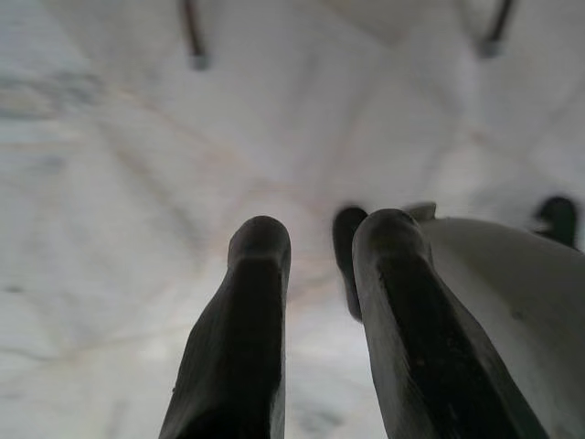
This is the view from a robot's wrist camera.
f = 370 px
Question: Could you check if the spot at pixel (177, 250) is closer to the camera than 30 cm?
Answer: no

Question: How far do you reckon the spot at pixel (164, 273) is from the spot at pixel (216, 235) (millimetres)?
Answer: Best guess: 113 mm.

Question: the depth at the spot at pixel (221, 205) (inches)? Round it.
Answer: Close to 24 in.

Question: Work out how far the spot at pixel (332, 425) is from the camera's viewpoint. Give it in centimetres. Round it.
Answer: It's about 64 cm away.

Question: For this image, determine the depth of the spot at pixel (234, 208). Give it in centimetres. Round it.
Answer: About 61 cm.

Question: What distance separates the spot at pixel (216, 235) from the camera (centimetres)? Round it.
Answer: It's 62 cm away.

